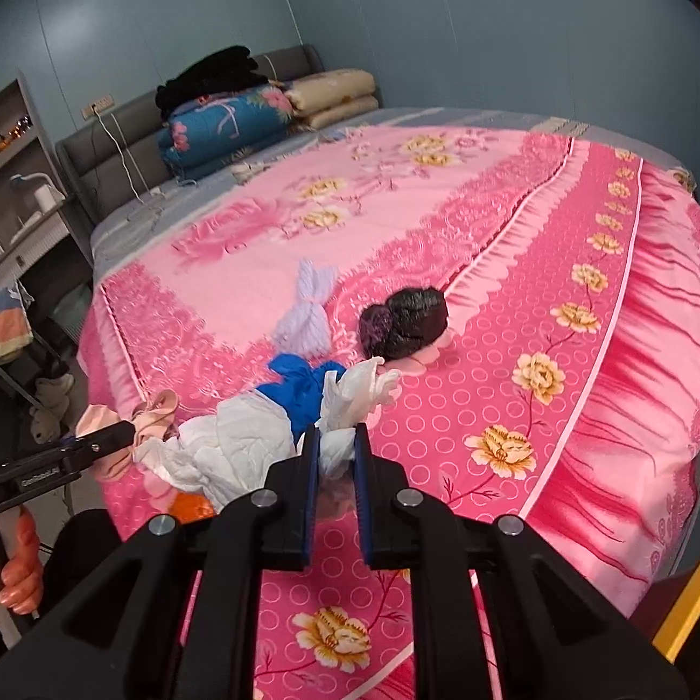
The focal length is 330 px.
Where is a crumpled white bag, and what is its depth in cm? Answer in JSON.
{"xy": [237, 447], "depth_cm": 12.4}
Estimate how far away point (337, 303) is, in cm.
38.2
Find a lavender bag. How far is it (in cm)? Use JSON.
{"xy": [304, 318], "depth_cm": 32.6}
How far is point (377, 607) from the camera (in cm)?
15.8
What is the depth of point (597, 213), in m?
0.368
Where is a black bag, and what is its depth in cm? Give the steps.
Position in the image: (406, 323)
Opposite edges: (389, 296), (417, 351)
Size in pixels = sqrt((417 - 389)**2 + (351 - 296)**2) = 62 px
Actual size ~ 5.5 cm
Distance = focal length * actual size / size in pixels = 330 * 5.5 / 62 = 29.3 cm
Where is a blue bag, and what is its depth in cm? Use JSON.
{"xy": [301, 385], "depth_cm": 25.8}
